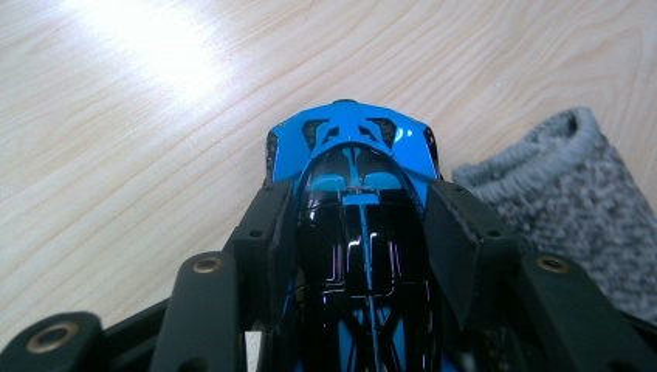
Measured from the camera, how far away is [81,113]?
0.551ft

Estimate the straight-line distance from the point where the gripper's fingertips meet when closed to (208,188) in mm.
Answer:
71

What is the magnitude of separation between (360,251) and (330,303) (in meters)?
0.014

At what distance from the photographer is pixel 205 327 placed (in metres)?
0.052

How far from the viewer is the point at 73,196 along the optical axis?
14.4 cm

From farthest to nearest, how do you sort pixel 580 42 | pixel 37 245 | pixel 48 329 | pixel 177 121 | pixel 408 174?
pixel 580 42, pixel 177 121, pixel 37 245, pixel 408 174, pixel 48 329

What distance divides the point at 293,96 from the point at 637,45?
0.209 metres

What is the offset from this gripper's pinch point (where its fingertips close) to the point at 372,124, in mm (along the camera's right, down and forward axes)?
(7, -30, 12)

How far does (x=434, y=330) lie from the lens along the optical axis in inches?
3.18

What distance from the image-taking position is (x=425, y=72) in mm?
187

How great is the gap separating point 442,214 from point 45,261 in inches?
5.82

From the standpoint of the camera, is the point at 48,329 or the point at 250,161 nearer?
the point at 48,329

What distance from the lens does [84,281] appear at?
0.126 meters

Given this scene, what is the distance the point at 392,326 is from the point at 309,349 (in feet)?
0.068

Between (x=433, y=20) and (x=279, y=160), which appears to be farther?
(x=433, y=20)

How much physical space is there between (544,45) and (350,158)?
0.559 ft

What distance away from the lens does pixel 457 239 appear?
0.244 feet

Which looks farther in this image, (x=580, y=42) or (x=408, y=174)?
(x=580, y=42)

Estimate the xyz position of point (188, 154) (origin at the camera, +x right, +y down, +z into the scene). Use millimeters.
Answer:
(-66, -15, 156)

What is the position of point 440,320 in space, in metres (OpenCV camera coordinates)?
(0.028, 0.033, 0.082)

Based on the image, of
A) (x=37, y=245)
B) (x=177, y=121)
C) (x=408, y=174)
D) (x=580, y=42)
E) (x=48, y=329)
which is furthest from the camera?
(x=580, y=42)

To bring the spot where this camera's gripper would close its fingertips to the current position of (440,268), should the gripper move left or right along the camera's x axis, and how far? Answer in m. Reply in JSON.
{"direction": "right", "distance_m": 0.018}

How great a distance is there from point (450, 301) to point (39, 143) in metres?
0.190

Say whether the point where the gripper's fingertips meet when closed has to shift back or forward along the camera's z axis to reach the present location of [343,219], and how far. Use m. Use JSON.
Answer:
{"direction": "back", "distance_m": 0.023}

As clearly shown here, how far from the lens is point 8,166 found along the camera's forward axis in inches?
5.97

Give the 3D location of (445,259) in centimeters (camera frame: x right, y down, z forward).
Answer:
(2.8, 1.8, 8.0)

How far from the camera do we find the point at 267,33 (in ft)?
0.661
